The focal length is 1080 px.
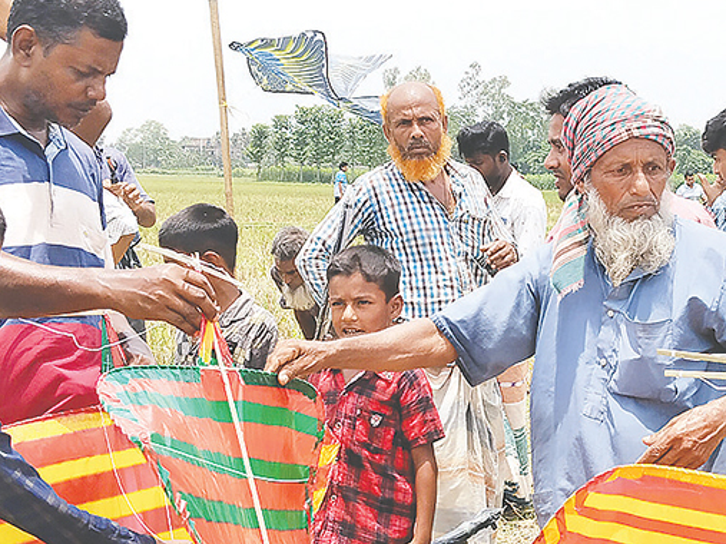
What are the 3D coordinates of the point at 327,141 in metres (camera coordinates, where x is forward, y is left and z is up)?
(71.03, 2.21, 8.45)

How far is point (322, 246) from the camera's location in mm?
4755

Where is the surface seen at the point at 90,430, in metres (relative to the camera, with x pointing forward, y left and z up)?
(2.64, 0.64, -0.38)

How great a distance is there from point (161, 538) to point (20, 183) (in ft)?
3.11

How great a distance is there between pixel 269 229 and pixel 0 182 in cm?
2320

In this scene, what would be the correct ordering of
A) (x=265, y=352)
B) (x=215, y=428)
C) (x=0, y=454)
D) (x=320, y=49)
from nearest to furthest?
(x=0, y=454)
(x=215, y=428)
(x=265, y=352)
(x=320, y=49)

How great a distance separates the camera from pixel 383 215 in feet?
15.6

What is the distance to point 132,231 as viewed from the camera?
194 inches

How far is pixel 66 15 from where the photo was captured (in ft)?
9.26

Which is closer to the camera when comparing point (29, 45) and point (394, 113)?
point (29, 45)

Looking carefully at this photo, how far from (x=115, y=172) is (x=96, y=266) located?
89.8 inches

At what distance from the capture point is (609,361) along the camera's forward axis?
248 centimetres

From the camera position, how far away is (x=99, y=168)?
3.26 metres

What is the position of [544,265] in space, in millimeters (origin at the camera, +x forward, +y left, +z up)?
(2700, -459, 16)

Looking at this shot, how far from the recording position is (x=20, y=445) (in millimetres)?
2516

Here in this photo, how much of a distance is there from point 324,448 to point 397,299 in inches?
20.7

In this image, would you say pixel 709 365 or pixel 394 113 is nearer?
pixel 709 365

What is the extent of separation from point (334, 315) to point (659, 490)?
1597mm

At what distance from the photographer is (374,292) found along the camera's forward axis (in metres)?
3.41

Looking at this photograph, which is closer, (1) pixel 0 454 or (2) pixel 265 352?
(1) pixel 0 454

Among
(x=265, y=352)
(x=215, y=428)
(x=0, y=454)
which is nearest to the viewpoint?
(x=0, y=454)

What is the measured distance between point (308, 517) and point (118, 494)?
50 centimetres

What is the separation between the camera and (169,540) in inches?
106
